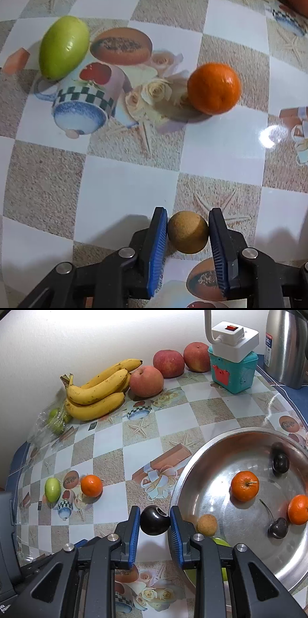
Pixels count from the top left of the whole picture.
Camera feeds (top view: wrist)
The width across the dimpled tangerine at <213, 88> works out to 4 cm.
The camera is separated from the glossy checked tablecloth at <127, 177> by 14 cm.
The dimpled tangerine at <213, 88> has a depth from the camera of 13 cm.
